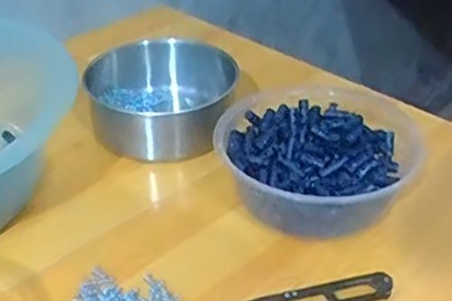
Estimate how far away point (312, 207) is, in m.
0.43
